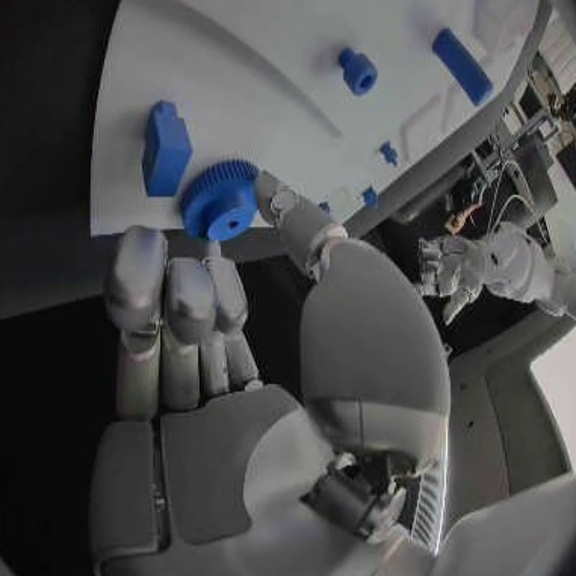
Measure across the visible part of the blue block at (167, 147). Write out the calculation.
Actual size ≈ 3.2 cm
Edges: (167, 102), (167, 197)
Size in the image = 197 - 102 = 95 px
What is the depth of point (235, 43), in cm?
6.1
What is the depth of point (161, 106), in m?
0.067
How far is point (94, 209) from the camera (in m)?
0.094
